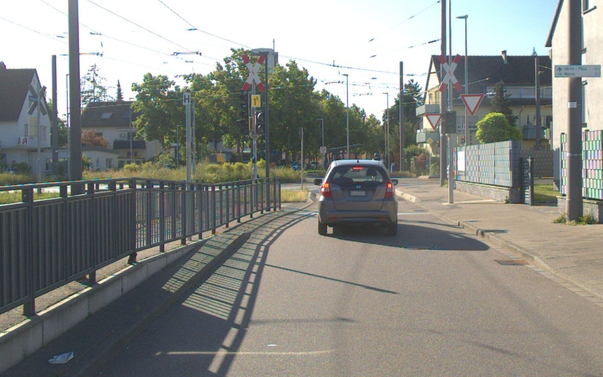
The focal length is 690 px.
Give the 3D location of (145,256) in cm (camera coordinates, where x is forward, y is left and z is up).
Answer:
(917, 201, -84)

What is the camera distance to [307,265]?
10.4 m

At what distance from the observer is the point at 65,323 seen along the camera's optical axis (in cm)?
578

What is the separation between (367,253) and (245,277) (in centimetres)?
292

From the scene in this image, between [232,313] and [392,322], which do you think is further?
[232,313]

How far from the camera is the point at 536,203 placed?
68.7 feet

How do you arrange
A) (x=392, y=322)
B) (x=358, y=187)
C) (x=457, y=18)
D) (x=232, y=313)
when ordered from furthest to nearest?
1. (x=457, y=18)
2. (x=358, y=187)
3. (x=232, y=313)
4. (x=392, y=322)

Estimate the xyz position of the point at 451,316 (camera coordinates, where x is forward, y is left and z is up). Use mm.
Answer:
(6898, -1503, -1223)

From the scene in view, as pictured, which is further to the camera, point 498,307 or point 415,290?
point 415,290

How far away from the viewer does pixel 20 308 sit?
17.2 ft

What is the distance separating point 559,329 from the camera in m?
6.29

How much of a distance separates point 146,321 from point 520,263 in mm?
6257

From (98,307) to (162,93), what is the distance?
248 ft

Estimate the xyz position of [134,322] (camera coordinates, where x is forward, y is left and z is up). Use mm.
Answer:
(6327, 1482, -1139)

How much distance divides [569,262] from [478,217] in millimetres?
7779

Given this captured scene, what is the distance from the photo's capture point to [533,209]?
731 inches

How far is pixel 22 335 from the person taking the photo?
199 inches

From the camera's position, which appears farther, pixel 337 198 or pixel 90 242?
pixel 337 198

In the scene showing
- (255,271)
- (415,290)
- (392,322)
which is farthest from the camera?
(255,271)

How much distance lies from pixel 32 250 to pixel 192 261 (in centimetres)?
449

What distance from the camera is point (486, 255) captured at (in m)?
11.4

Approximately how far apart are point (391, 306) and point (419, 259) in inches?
139

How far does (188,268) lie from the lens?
9.40 metres
